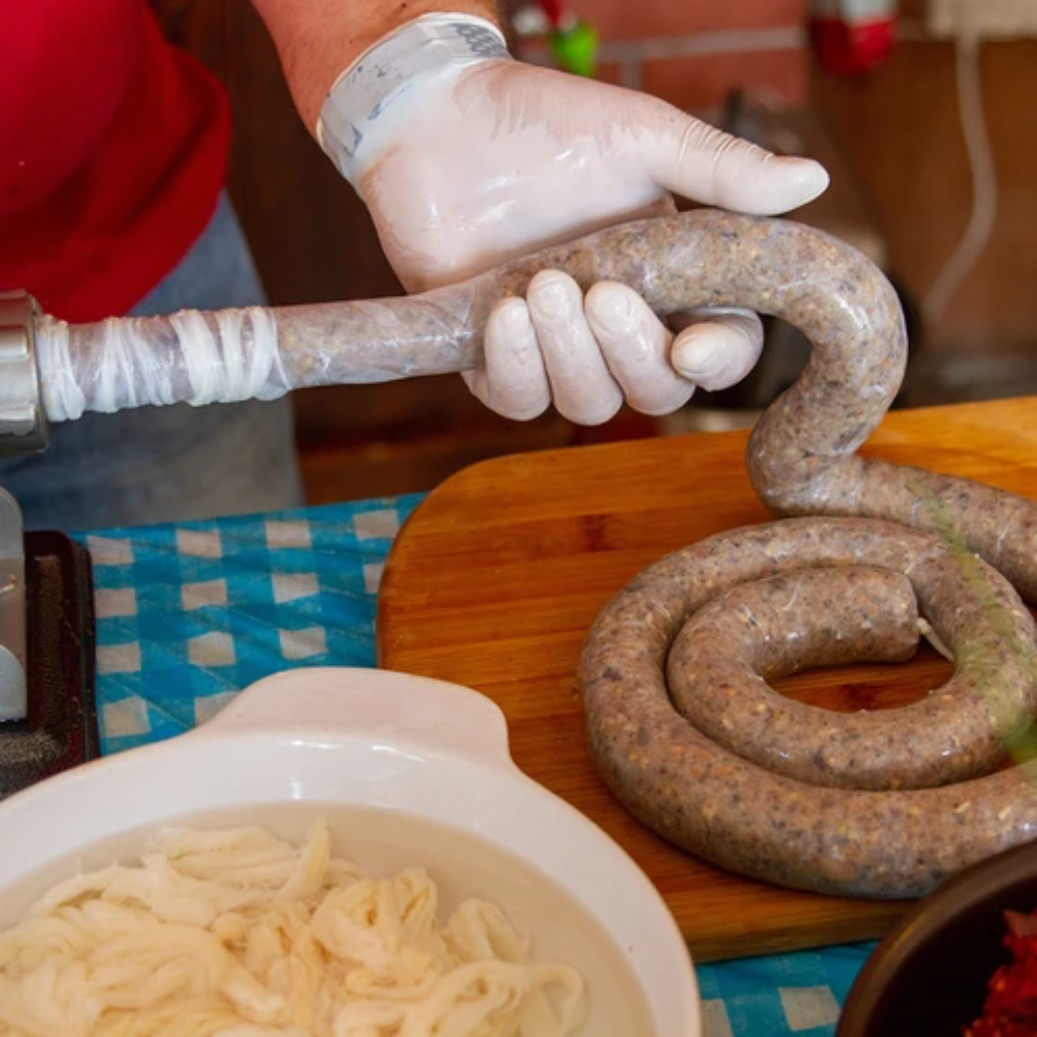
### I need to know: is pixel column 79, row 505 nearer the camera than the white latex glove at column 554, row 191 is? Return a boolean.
false

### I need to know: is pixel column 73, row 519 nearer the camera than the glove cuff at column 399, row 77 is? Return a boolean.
false

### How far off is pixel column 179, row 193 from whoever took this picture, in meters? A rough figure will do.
0.94 m, roughly.

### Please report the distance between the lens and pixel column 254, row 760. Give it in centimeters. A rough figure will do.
Maybe 65 cm.

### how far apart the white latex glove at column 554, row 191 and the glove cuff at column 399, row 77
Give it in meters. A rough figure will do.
Somewhere around 0.07 m.

